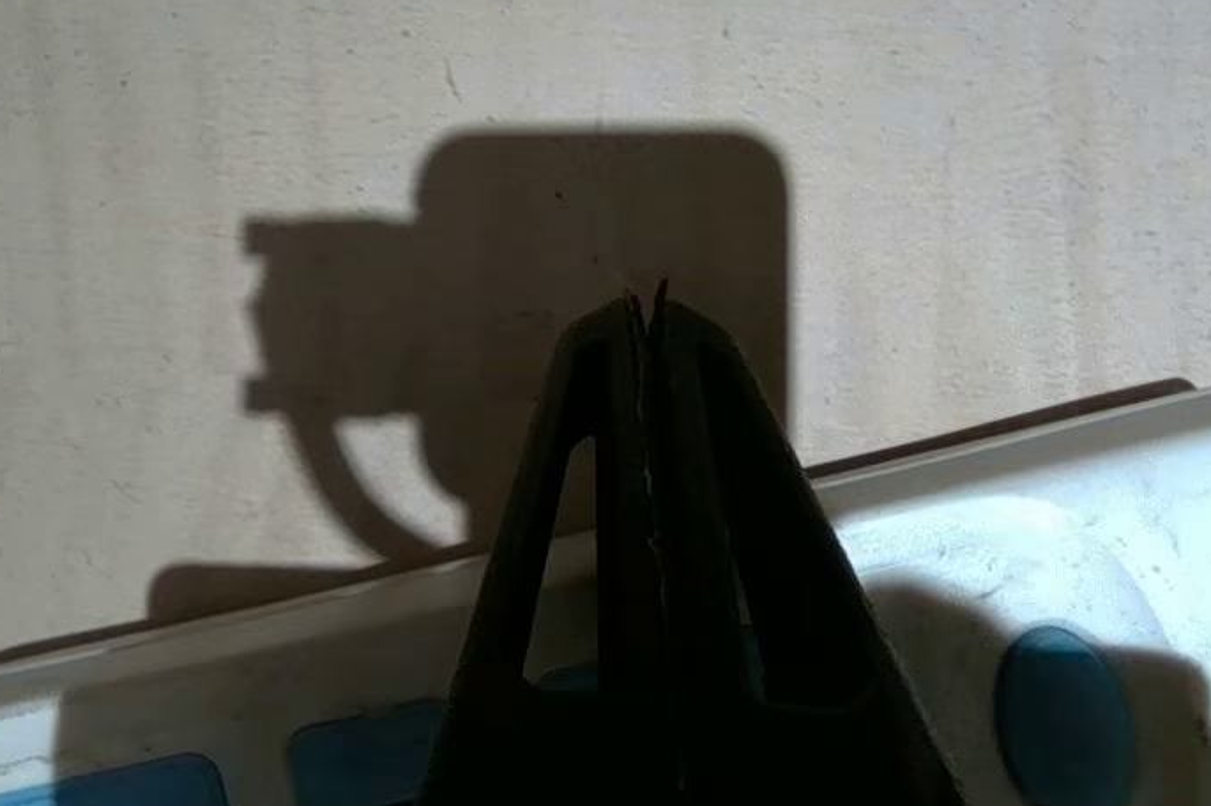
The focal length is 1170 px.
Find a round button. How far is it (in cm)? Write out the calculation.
Position in the image: (1063, 707)
Edge pixels: (996, 735), (1133, 724)
Apparent size = √((1133 − 996)² + (735 − 724)²) = 137 px
Physical size ≈ 1.3 cm
Depth = focal length × physical size / apparent size = 1170 × 1.3 / 137 = 11.1 cm
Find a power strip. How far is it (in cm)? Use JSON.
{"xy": [1142, 589], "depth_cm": 11.4}
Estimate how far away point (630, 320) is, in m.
0.124
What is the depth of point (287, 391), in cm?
15.4
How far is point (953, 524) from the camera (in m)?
0.116
